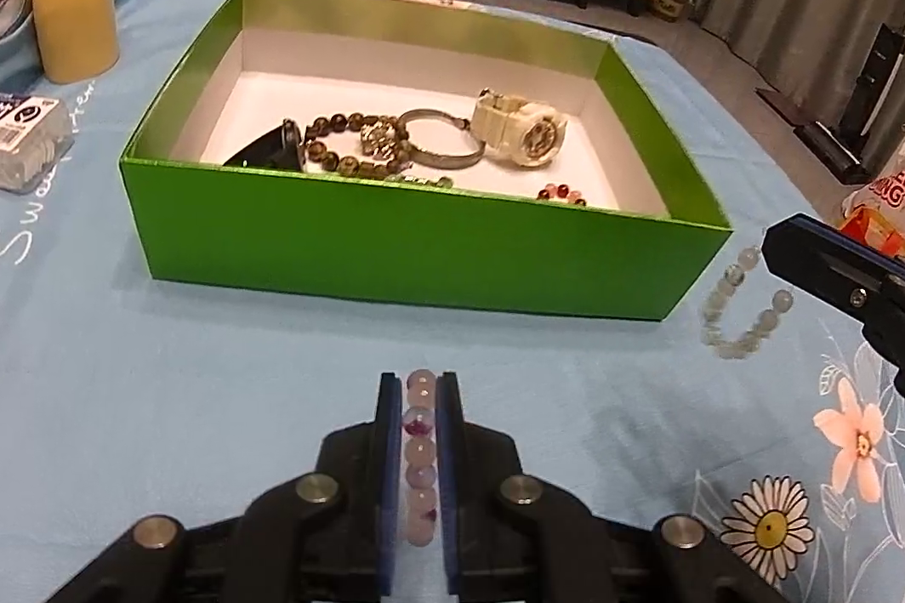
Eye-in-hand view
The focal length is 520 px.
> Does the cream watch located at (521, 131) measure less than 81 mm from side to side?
yes
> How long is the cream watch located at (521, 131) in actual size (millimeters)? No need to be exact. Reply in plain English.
The true length of the cream watch located at (521, 131), not its pixel size, is 62 mm.
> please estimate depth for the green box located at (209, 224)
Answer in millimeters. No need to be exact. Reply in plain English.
From the viewpoint of this photo, the green box located at (209, 224) is 204 mm away.
